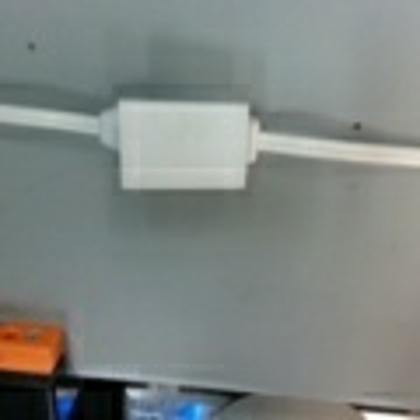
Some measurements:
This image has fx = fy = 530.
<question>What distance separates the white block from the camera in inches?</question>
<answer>7.2</answer>
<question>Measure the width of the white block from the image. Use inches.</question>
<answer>1.1</answer>
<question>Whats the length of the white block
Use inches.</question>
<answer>1.7</answer>
